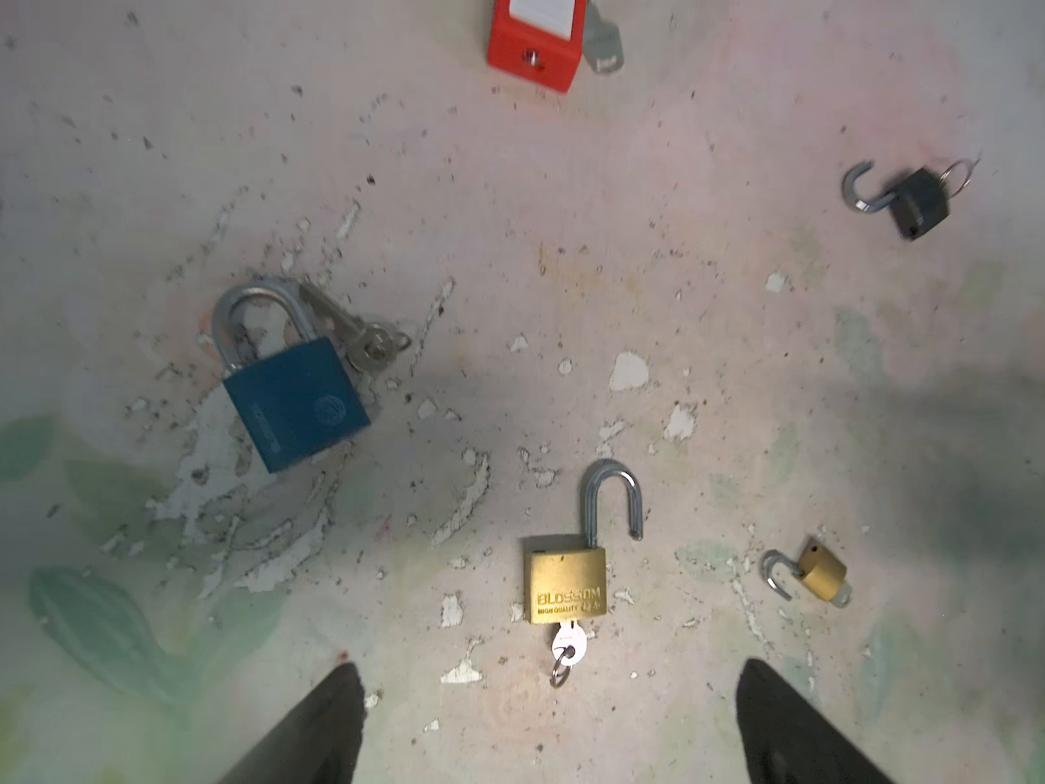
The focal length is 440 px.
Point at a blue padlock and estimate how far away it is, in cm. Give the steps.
Position in the image: (294, 396)
Endpoints: (238, 286), (322, 450)
Apparent span = √((322 − 238)² + (450 − 286)²) = 184 px
Real span ≈ 6.6 cm
Depth = focal length × real span / apparent span = 440 × 6.6 / 184 = 15.8 cm
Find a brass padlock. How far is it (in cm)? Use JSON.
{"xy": [564, 581], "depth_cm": 18.5}
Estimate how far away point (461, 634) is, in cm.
18.1
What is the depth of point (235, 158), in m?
0.168
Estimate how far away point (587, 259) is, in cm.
20.7
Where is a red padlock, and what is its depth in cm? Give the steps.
Position in the image: (538, 28)
Endpoints: (491, 39), (582, 47)
Apparent span = √((582 − 491)² + (47 − 39)²) = 91 px
Real span ≈ 3.9 cm
Depth = focal length × real span / apparent span = 440 × 3.9 / 91 = 18.9 cm
